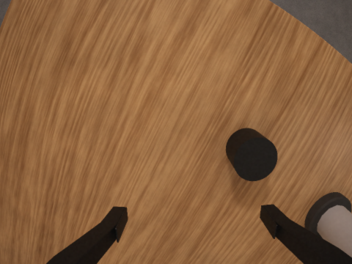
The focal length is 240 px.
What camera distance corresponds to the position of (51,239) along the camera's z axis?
1.119 ft

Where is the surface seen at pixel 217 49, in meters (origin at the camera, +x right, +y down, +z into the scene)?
(0.051, -0.099, 0.271)

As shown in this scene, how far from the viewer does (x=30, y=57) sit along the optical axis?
0.884 feet

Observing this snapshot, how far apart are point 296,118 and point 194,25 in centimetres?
18.0

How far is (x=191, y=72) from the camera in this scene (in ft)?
0.912

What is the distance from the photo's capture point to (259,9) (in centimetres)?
25.8

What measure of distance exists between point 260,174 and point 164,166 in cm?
12.3

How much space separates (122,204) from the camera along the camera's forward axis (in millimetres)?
321

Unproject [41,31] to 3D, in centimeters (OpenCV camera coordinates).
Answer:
(-18.0, -13.3, 26.2)

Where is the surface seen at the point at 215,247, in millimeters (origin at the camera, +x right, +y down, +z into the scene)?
(62, 183, 342)

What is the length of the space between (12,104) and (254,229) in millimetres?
408

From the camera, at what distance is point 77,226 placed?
33.2 cm

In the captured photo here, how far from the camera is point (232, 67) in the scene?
276 mm

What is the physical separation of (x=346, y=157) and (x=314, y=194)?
0.077 m

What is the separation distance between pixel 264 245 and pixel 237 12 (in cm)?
35.2

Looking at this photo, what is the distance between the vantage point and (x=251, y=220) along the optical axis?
330 millimetres

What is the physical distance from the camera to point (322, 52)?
0.269 m
